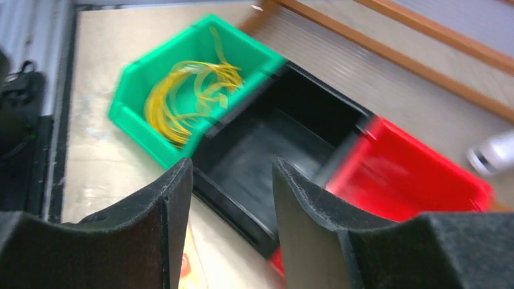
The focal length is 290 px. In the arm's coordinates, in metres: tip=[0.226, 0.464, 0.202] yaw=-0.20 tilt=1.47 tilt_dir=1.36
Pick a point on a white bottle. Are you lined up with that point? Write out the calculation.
White bottle: pixel (491, 156)
Where the gripper would land if it went straight down: (214, 243)
Error right in the image ≈ 0.323 m
Error up in the image ≈ 0.094 m
Image right, in the arm's axes = (cos(yaw), sin(yaw)) = (cos(-0.20), sin(-0.20)) = (0.980, -0.199)
Image up, in the arm's axes = (-sin(yaw), cos(yaw)) = (0.199, 0.980)
Move = error right · image right + error up · image up = 0.323 · (0.980, -0.199) + 0.094 · (0.199, 0.980) = (0.335, 0.028) m
Target = tip + move = (0.226, 0.464) + (0.335, 0.028) = (0.561, 0.492) m
Distance to move = √(0.335² + 0.028²) = 0.336 m
Lined up (within 0.02 m)? 0.336 ≥ 0.02, so no
